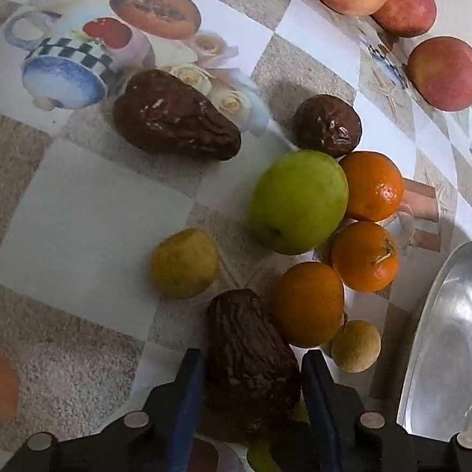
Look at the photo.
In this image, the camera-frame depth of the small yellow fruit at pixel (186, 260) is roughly 11.2 cm.
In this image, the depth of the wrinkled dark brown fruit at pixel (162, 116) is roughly 10.5 cm.
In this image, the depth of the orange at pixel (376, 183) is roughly 15.0 cm.
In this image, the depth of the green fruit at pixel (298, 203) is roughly 12.3 cm.
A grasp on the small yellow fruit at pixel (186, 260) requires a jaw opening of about 2.6 cm.
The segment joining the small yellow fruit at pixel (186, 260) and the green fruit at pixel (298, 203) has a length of 4.8 cm.
